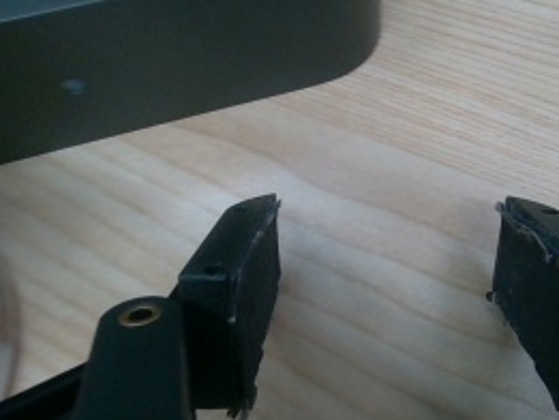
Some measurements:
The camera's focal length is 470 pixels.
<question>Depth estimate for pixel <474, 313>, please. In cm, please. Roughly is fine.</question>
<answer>10 cm</answer>
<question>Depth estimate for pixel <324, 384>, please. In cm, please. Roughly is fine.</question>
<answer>10 cm</answer>
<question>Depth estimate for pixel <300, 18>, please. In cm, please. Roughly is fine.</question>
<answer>11 cm</answer>
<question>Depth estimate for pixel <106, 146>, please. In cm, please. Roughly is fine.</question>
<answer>13 cm</answer>
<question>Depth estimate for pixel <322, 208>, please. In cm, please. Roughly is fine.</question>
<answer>12 cm</answer>
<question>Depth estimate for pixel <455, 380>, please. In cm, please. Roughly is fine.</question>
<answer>10 cm</answer>
